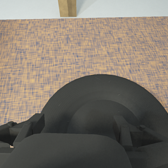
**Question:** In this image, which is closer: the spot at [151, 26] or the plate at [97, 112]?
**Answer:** plate at [97, 112]

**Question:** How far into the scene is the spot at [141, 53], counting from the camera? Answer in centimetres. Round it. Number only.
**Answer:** 27

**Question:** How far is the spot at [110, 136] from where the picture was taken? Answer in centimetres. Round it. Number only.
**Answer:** 18

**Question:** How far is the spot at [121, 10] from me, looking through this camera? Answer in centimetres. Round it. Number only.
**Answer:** 169

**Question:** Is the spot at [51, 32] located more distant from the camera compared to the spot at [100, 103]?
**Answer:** Yes

